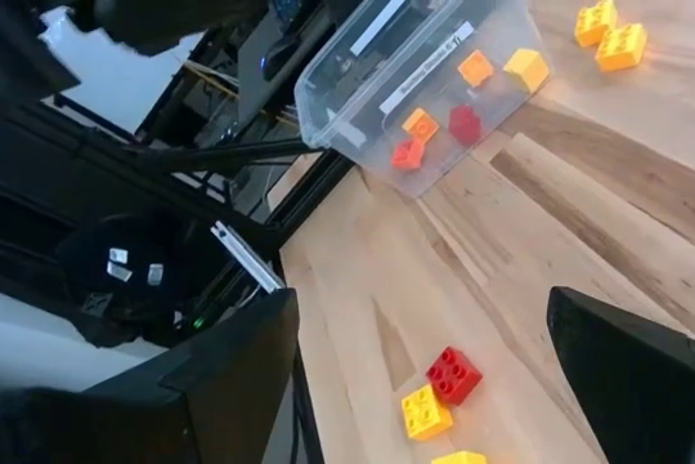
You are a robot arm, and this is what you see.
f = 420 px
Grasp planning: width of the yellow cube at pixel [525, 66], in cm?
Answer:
3.3
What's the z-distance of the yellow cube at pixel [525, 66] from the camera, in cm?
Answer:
41.6
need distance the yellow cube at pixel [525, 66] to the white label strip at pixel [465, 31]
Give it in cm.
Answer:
8.3
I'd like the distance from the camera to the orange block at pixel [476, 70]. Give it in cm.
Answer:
40.3
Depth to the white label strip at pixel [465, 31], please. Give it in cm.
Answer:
37.1
